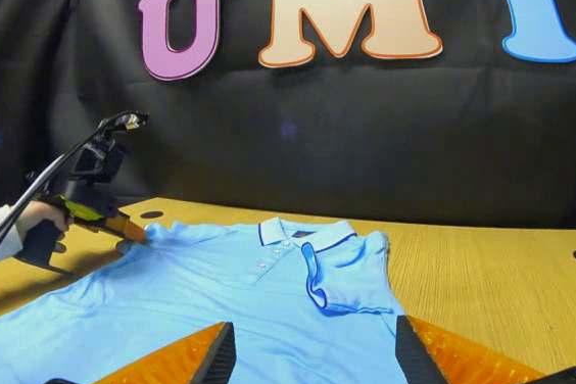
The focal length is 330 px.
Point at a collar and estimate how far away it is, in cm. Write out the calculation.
Position in the image: (334, 233)
Edge pixels: (258, 231), (349, 237)
Size in pixels = √((349 − 258)² + (237 − 231)²) = 91 px
Physical size ≈ 14.9 cm
Depth = focal length × physical size ÷ size in pixels = 330 × 14.9 ÷ 91 = 54.0 cm
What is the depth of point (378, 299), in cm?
31.5
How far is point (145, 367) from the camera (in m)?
0.091
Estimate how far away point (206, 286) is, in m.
0.355
